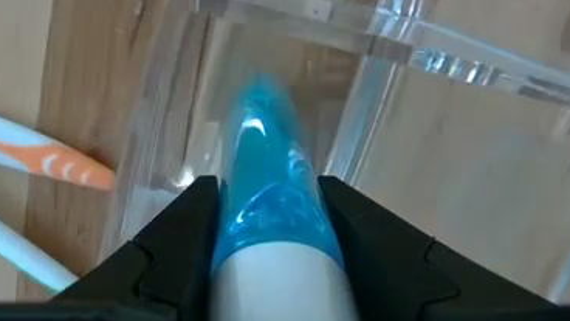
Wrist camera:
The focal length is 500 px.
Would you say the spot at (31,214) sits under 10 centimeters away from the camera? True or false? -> false
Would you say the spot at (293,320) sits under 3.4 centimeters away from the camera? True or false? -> false
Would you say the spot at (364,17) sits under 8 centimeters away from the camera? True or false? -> false
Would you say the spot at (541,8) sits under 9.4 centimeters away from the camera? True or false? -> false
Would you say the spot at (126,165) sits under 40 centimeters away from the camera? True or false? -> true
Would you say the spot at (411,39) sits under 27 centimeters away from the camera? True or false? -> true
